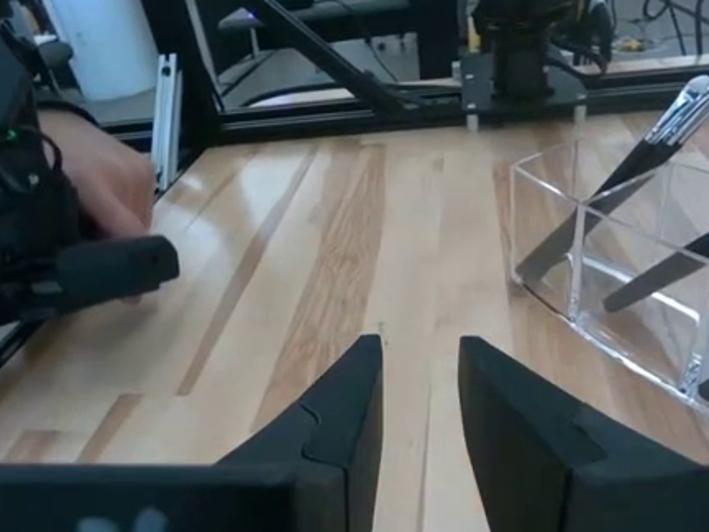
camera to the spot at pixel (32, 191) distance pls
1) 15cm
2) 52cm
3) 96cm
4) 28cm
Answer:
4)
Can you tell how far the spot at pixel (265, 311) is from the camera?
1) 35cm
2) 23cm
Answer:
1)
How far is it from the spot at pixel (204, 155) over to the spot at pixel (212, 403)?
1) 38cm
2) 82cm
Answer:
1)
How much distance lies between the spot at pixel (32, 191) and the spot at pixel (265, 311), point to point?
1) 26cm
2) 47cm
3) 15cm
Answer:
3)
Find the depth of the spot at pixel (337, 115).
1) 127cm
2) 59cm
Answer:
2)
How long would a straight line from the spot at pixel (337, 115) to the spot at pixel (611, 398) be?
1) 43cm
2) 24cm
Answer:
1)
